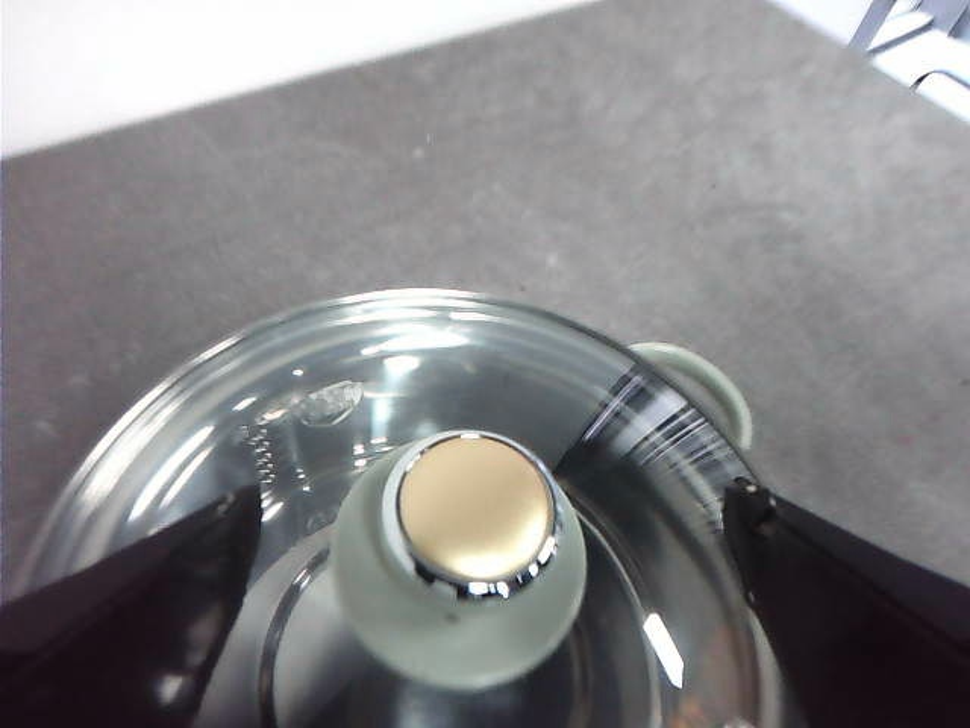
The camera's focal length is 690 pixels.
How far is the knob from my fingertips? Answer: It's 1.8 inches.
